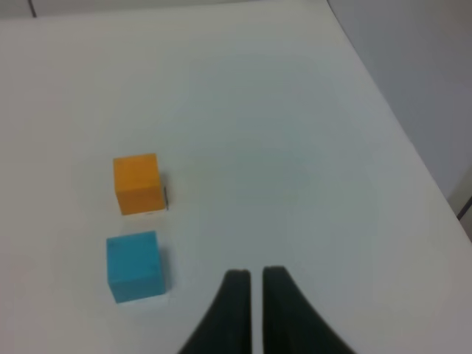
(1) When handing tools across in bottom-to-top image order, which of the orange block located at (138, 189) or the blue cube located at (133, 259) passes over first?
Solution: The blue cube
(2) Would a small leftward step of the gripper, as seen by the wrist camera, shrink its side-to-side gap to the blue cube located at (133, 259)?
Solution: Yes
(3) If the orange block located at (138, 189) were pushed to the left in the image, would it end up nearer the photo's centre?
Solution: No
